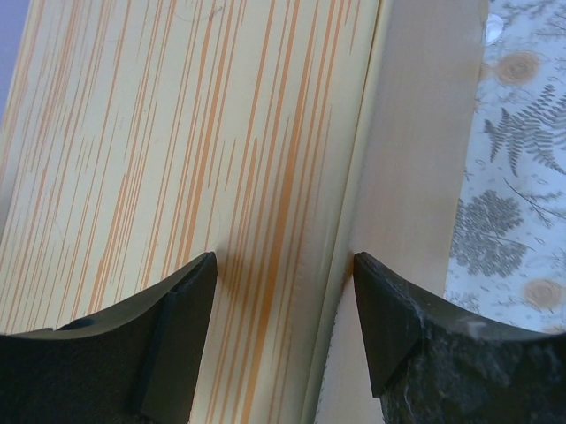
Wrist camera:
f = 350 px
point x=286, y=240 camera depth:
13 centimetres.
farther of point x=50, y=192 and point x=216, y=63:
Point x=50, y=192.
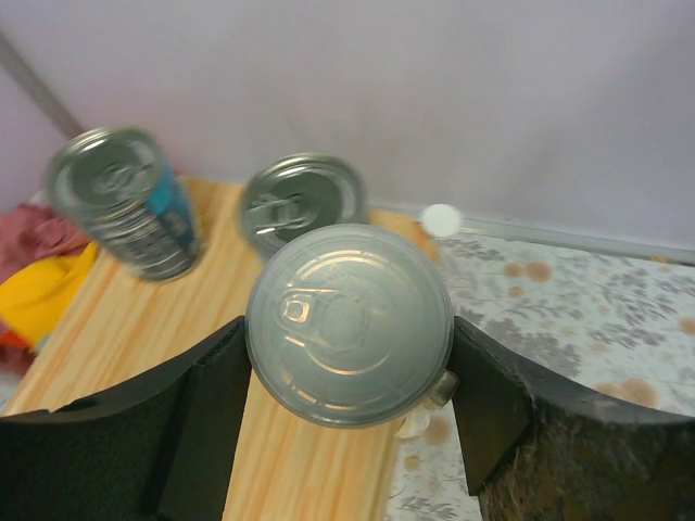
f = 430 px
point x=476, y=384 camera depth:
11 centimetres.
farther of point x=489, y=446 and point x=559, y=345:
Point x=559, y=345.
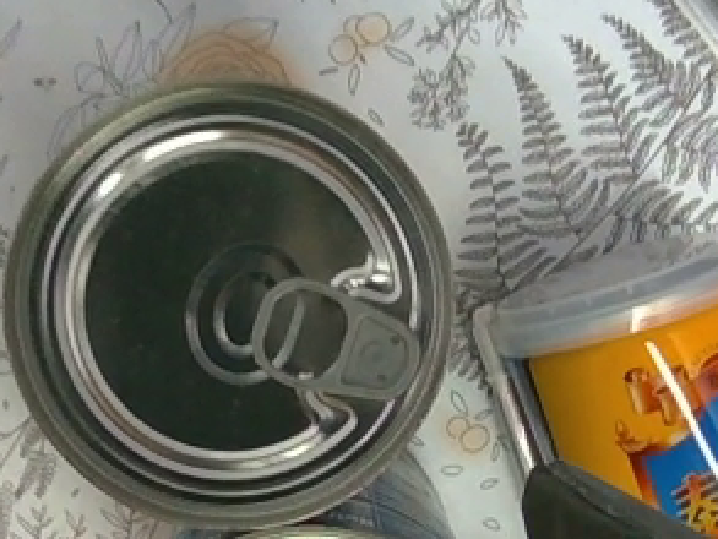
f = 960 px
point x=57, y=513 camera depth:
29 centimetres.
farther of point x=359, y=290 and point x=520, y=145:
Point x=520, y=145.
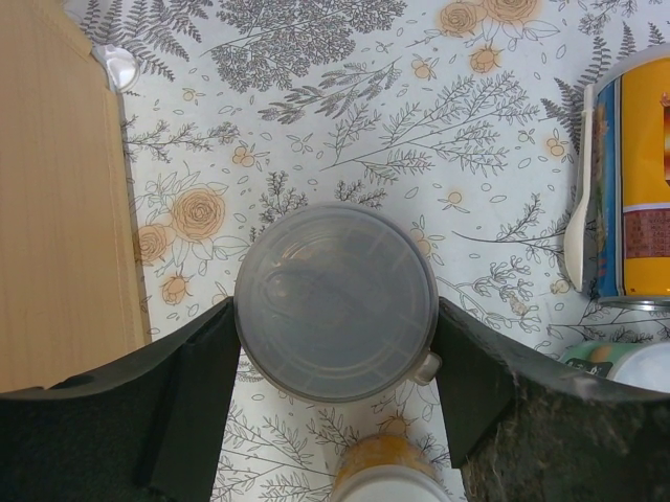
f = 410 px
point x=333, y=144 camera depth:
29 centimetres.
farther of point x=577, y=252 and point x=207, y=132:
Point x=207, y=132.
